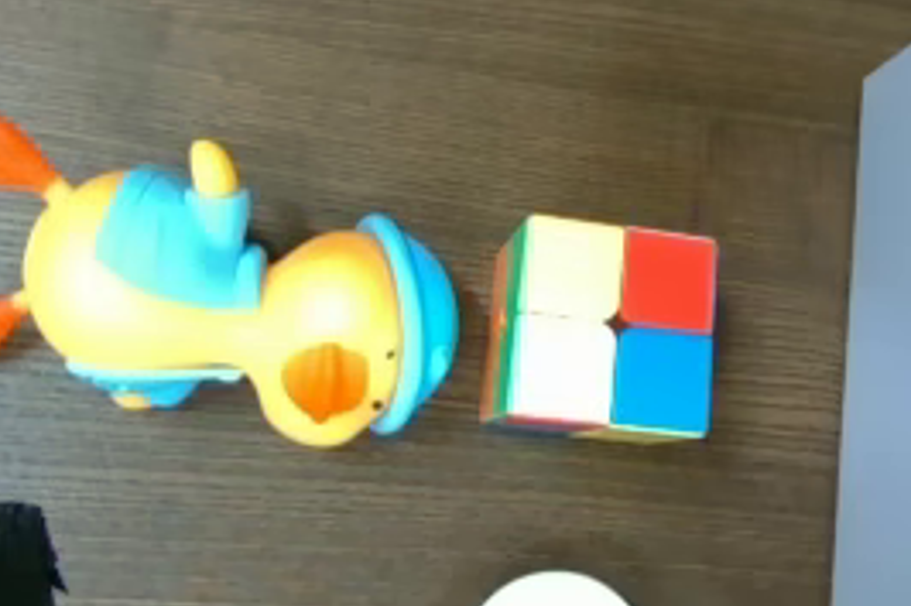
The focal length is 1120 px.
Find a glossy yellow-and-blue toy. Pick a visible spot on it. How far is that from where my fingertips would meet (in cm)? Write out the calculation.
Where the fingertips would meet: at (579, 561), depth ~ 9.5 cm
Glossy yellow-and-blue toy: at (166, 306), depth ~ 25.2 cm
Ahead = object depth - fingertip depth = 25.2 - 9.5 = 15.7 cm
Right of the fingertips ~ -9.6 cm
Down from the fingertips ~ -0.2 cm
Straight-line distance = sqrt(ahead**2 + right**2 + down**2) = sqrt(15.7**2 + (-9.6)**2 + (-0.2)**2) = 18.4 cm
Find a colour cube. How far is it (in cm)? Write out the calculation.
Pixel: (601, 299)
Edges: (593, 434), (610, 226)
Apparent size = sqrt((610 - 593)**2 + (434 - 226)**2) = 209 px
Real size ~ 5.1 cm
Distance = focal length * real size / apparent size = 1120 * 5.1 / 209 = 27.3 cm
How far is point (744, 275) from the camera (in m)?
0.338
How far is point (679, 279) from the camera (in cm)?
28.0
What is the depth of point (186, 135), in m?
0.312
